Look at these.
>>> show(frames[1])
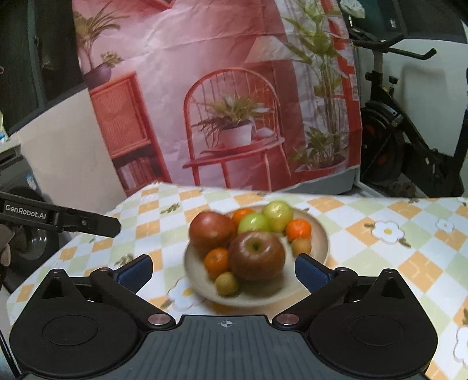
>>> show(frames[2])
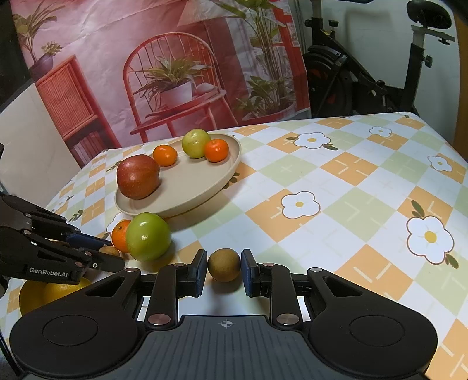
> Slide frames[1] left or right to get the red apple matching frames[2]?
left
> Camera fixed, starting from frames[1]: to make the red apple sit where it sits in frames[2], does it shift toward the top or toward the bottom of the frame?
toward the top
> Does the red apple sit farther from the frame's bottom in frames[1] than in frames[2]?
no
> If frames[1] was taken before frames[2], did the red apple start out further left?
no
